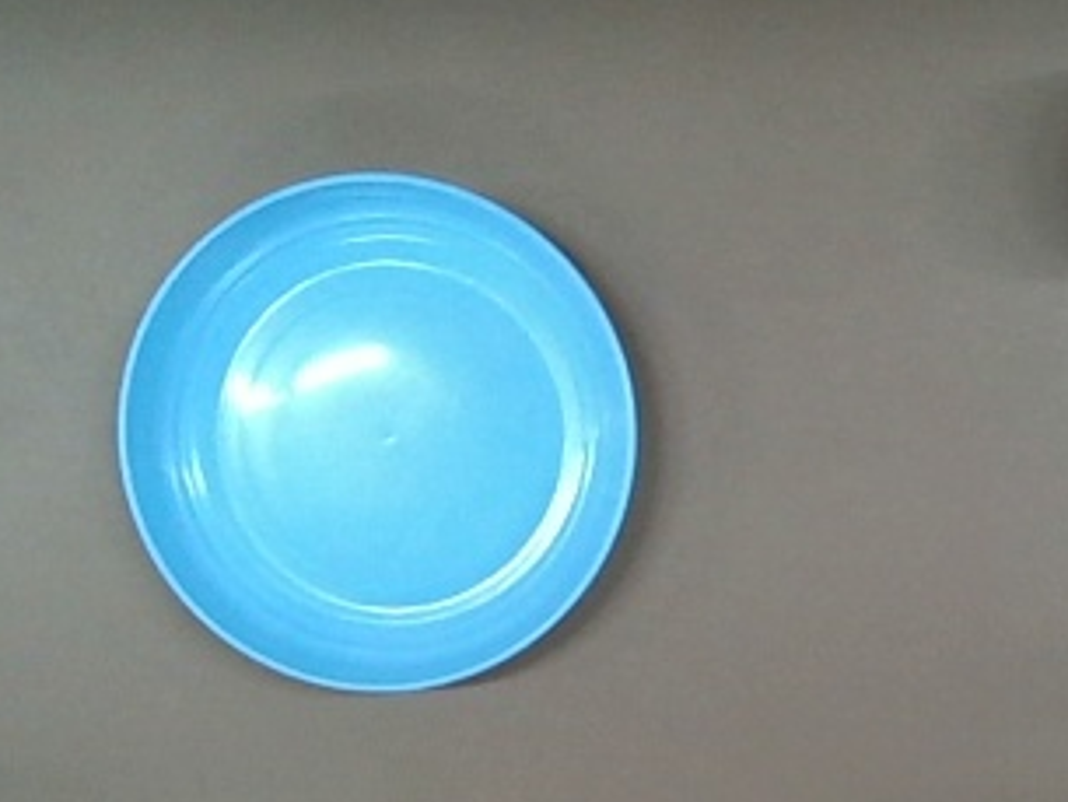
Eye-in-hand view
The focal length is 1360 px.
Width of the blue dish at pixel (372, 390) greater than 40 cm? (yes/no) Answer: no
